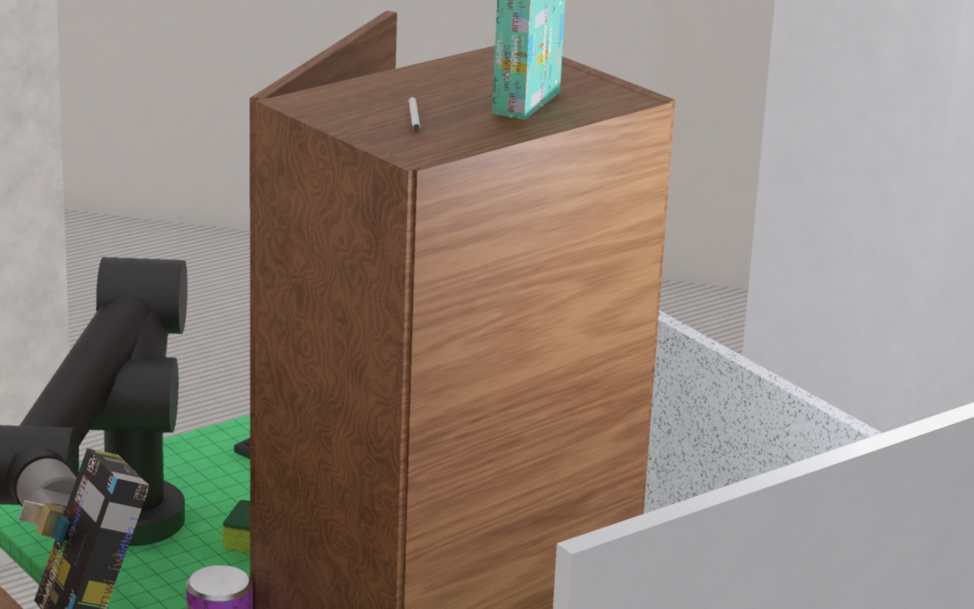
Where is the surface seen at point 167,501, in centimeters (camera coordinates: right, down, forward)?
(-39.9, 24.6, 296.9)

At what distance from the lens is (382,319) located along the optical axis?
235.5 cm

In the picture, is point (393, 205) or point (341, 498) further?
point (341, 498)

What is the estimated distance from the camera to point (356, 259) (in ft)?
7.756

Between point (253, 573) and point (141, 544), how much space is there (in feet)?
1.017

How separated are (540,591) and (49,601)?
1.751 ft

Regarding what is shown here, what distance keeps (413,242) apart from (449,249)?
48mm

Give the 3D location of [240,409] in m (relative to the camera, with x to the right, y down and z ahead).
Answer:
(-0.544, 0.231, 5.238)

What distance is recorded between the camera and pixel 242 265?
5.967 meters

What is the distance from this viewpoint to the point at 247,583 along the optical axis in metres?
2.652

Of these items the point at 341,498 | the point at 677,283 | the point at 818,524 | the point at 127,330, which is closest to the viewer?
the point at 818,524

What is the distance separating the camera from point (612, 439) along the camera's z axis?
2.600m

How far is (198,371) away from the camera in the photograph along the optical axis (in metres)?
5.404

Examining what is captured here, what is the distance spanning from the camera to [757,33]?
568.9 centimetres

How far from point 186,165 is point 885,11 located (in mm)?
3116

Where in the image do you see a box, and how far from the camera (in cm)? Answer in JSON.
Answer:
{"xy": [93, 534], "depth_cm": 250.8}

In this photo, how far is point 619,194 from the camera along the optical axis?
8.111ft

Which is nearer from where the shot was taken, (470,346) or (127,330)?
(470,346)
